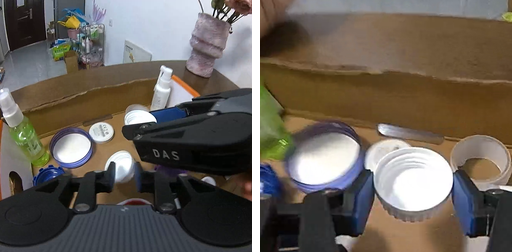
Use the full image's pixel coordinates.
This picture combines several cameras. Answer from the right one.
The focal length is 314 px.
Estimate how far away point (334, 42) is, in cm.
39.7
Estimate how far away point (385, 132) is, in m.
0.264
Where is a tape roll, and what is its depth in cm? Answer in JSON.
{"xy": [482, 153], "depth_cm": 23.2}
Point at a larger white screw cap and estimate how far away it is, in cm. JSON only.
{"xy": [413, 185], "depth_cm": 12.9}
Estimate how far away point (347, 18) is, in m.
0.443
